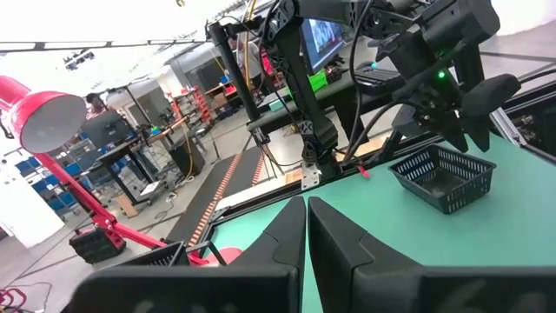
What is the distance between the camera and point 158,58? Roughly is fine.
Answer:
454 cm
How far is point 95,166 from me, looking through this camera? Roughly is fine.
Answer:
400 cm
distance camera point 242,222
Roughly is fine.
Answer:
78 cm
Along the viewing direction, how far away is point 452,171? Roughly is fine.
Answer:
54 cm
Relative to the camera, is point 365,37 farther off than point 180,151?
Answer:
No
